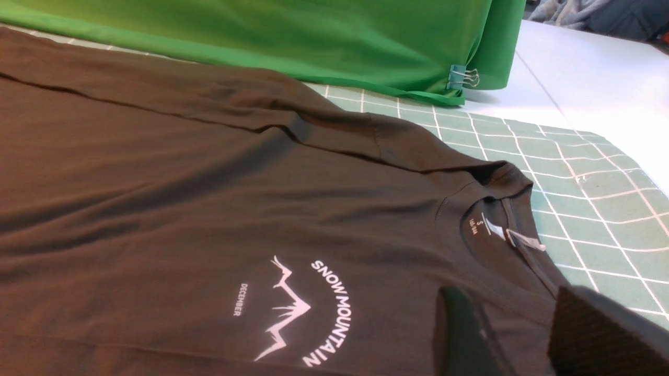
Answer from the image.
> Okay, the surface at (388, 260) versus the surface at (590, 175): which one's closer to the camera?
the surface at (388, 260)
> Determine the additional camera distance of the surface at (580, 65) over the surface at (234, 78).
343 mm
> Which object, the surface at (85, 333) or the surface at (389, 121), has more distance to the camera?
the surface at (389, 121)
